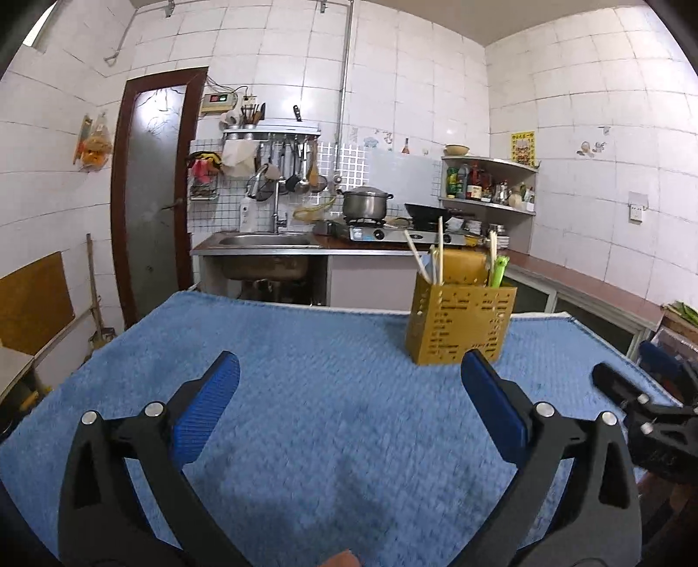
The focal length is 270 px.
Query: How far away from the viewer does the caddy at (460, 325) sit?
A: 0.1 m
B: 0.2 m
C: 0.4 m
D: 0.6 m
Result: C
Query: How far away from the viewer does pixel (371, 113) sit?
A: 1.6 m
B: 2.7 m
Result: A
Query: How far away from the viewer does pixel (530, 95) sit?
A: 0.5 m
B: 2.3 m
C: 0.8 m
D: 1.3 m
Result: D
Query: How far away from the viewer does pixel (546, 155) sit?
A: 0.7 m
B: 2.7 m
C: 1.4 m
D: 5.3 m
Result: C
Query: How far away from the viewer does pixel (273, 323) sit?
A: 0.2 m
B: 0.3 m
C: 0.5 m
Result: C
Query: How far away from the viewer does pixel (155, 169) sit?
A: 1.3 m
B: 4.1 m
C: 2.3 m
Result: A
